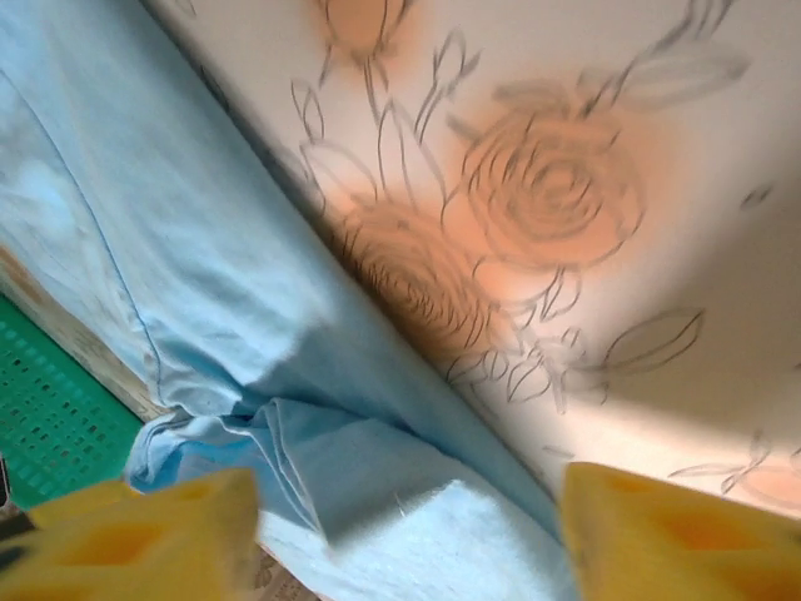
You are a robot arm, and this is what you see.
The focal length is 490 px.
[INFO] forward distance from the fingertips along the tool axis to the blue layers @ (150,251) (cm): 5.8
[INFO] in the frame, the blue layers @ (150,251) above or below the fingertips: above
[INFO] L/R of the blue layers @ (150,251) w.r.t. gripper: left
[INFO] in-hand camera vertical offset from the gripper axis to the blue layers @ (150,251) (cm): up by 2.7
